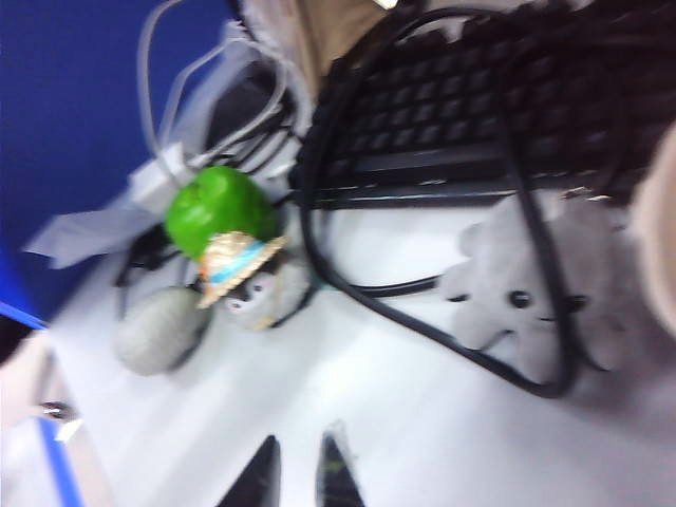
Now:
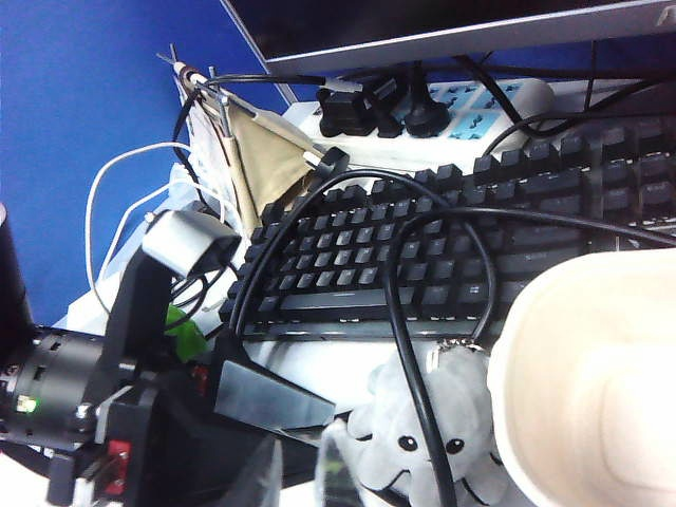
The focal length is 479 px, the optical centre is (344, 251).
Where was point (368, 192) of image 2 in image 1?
[453, 38]
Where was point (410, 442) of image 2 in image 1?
[524, 297]
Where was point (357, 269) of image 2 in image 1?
[444, 124]
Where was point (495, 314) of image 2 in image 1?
[623, 163]
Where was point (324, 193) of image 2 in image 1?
[402, 41]
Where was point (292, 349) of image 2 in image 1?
[366, 216]
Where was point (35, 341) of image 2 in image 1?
moved
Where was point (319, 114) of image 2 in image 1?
out of view
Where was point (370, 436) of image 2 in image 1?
[466, 296]
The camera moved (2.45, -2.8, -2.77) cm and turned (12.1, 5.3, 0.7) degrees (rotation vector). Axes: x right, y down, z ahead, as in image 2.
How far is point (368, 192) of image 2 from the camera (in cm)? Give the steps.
Match in image 1: (453, 38)
Lens distortion: small
Without the rotation = (453, 38) rotated by (-12.1, -5.3, -0.7) degrees = (400, 152)
Disparity in y = 152 - 192 = -40 px
Pixels from centre = 152 - 251 = -99 px
Depth = (focal length * move down - pixels from centre * move ahead) / disparity = (479 * (-2.8) - (-99) * (-2.77)) / (-40) = (-1341.2 - 274.23) / (-40) = -1615.43 / (-40) = 40.4 cm
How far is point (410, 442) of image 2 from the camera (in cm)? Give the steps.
Match in image 1: (524, 297)
Lens distortion: small
Without the rotation = (524, 297) rotated by (-12.1, -5.3, -0.7) degrees = (483, 398)
Disparity in x = 483 - 410 = 73 px
Pixels from centre = 483 - 344 = 139 px
Depth = (focal length * move right - pixels from centre * move ahead) / disparity = (479 * 2.45 - 139 * (-2.77)) / 73 = (1173.55 - (-385.03)) / 73 = 1558.58 / 73 = 21.4 cm
